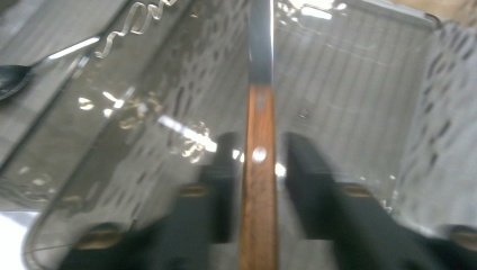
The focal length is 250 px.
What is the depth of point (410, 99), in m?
0.180
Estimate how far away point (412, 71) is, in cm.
18.8
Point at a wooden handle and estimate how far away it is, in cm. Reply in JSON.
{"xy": [259, 242], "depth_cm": 8.0}
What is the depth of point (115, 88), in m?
0.135
